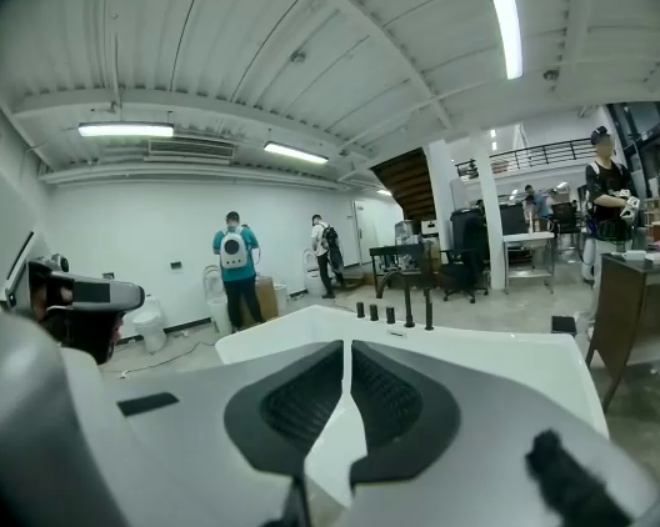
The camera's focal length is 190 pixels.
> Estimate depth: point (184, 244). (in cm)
285cm
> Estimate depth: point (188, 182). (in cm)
283cm
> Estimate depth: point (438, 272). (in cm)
305cm
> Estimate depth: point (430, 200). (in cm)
435cm
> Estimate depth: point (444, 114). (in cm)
201cm
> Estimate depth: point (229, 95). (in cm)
163cm
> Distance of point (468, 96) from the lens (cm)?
171cm
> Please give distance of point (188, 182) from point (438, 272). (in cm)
475cm
